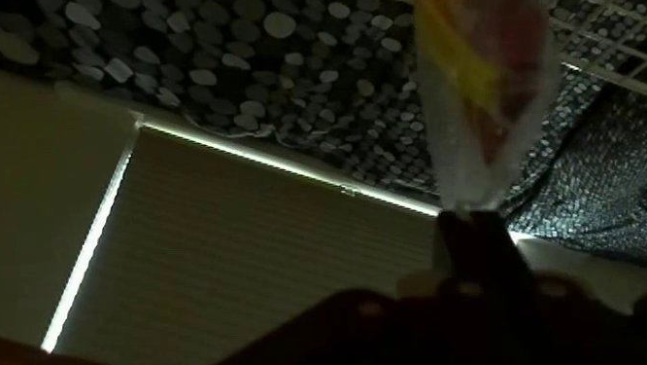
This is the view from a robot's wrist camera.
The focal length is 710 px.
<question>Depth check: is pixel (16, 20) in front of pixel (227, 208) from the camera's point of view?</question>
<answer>Yes</answer>
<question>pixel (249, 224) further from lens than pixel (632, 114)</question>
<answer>Yes</answer>
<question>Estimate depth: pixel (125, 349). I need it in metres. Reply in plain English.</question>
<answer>Measured from the camera, pixel (125, 349) is 1.24 m away.</answer>
